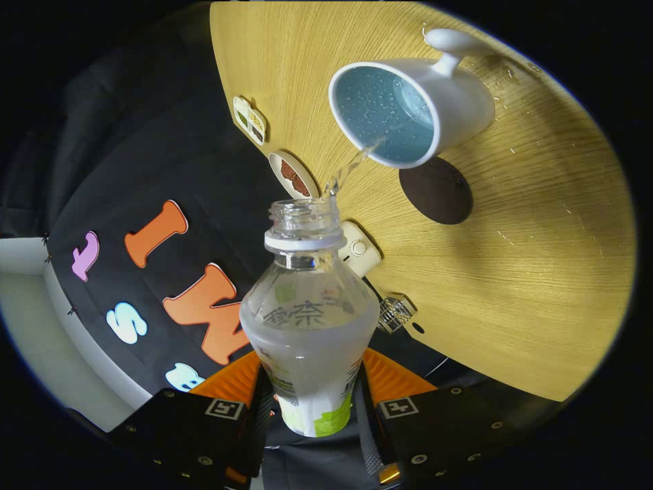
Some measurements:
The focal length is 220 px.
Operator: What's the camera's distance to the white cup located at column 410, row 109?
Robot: That's 135 millimetres.
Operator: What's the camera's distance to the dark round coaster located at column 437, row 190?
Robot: That's 213 millimetres.
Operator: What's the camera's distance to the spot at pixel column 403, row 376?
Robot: That's 92 millimetres.
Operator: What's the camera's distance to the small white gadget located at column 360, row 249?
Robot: That's 418 millimetres.
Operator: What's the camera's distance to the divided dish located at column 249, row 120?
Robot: That's 419 millimetres.
